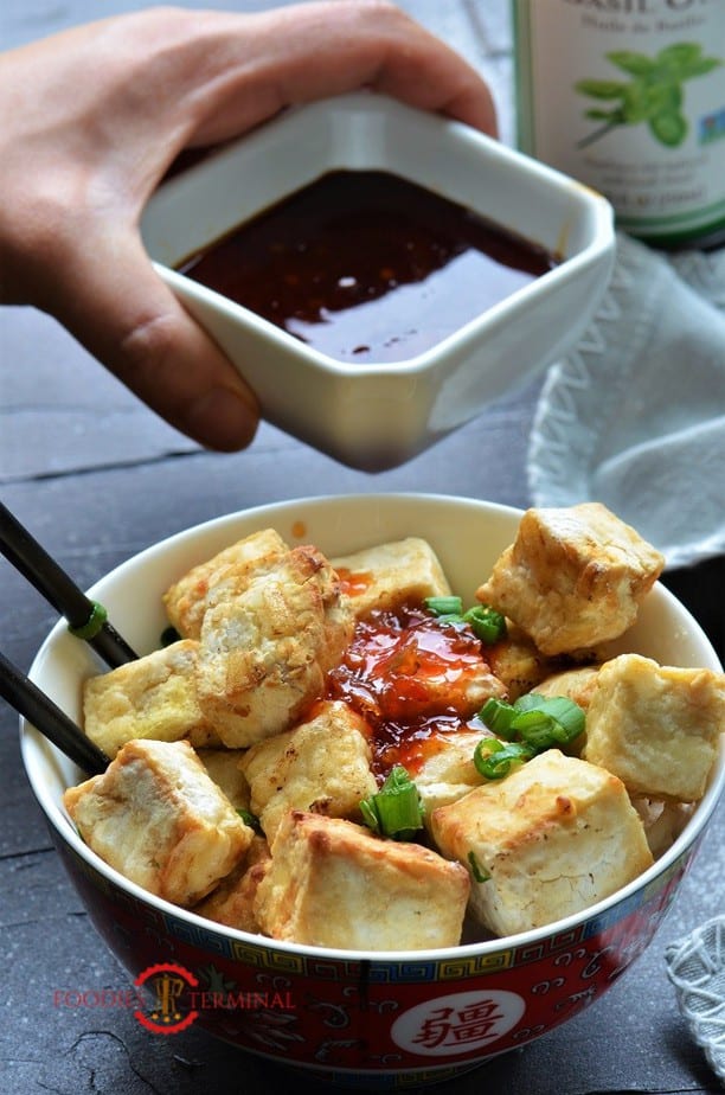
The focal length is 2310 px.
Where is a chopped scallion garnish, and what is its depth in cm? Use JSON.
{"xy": [525, 730], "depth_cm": 42.0}
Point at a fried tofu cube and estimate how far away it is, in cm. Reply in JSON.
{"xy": [543, 841], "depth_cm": 39.3}
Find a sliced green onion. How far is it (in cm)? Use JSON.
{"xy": [395, 807], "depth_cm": 40.9}
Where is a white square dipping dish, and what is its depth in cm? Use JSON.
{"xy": [443, 370], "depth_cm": 48.9}
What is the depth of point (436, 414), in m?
0.501
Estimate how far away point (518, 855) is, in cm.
39.2
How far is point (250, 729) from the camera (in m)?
0.423
